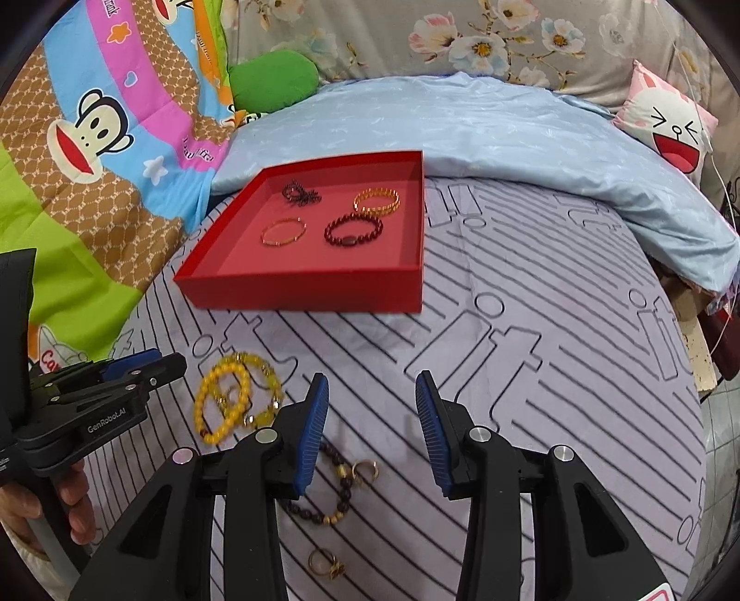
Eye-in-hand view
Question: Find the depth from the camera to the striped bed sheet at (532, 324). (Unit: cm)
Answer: about 20.7 centimetres

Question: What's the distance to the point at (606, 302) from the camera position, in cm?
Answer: about 20.4 centimetres

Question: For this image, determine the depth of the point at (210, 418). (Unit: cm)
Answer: about 19.6 centimetres

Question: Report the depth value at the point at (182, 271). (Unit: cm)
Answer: about 24.8 centimetres

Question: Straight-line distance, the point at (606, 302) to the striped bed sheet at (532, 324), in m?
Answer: about 0.093 metres

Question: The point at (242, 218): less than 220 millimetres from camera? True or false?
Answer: false

